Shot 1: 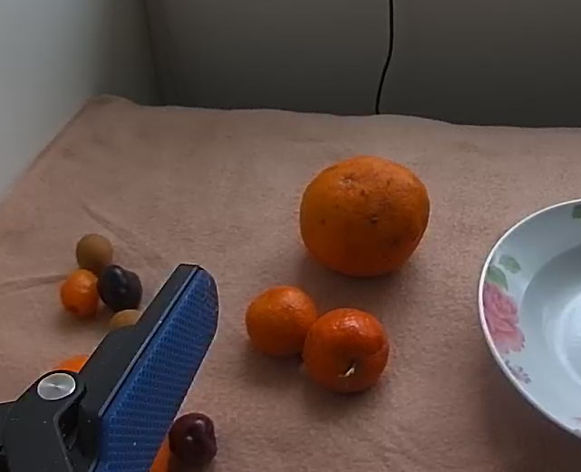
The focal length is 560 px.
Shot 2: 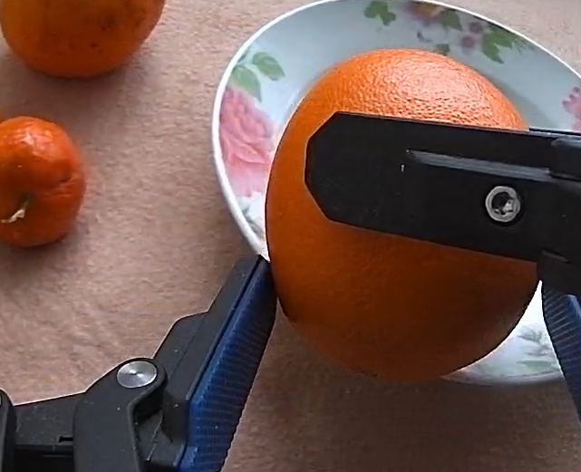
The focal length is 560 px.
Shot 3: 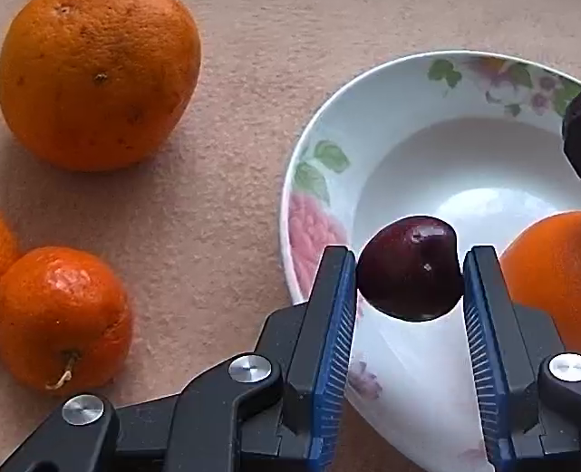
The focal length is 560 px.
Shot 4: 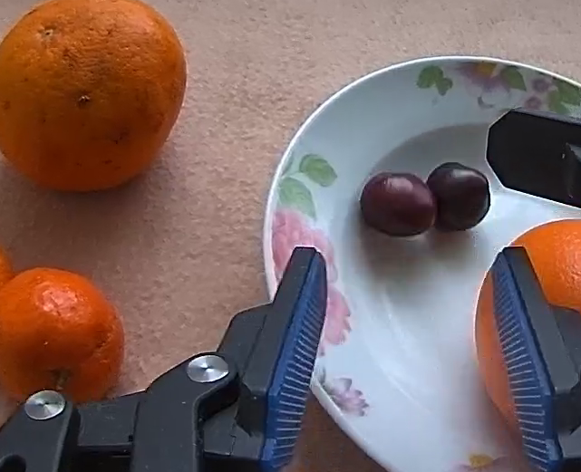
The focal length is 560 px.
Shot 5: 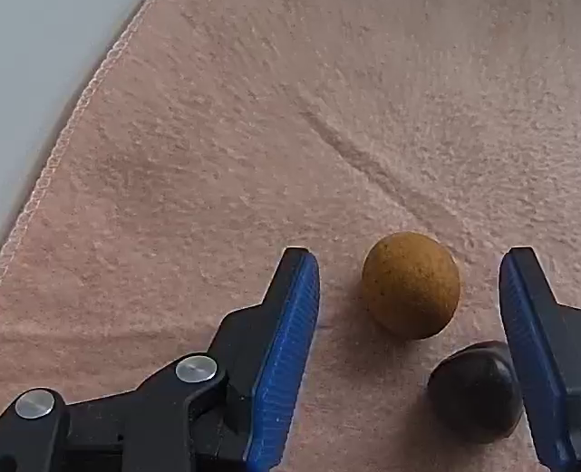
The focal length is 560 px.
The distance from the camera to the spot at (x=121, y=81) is 15.9 centimeters.
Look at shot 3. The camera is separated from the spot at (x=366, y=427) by 15.8 centimeters.
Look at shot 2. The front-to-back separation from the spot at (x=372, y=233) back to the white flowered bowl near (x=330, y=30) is 12.5 centimeters.
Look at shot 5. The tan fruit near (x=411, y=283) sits 13.3 centimeters from the camera.
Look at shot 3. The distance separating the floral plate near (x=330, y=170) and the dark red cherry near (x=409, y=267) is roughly 6.7 centimeters.
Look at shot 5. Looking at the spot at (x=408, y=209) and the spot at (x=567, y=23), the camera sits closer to the spot at (x=408, y=209).
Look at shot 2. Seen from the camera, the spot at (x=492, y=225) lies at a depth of 6.8 centimeters.
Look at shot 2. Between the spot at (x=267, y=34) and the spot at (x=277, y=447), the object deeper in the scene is the spot at (x=267, y=34).
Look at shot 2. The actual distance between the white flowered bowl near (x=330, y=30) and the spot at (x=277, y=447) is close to 16.3 centimeters.
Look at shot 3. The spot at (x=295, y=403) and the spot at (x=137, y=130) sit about 11.5 centimeters from each other.
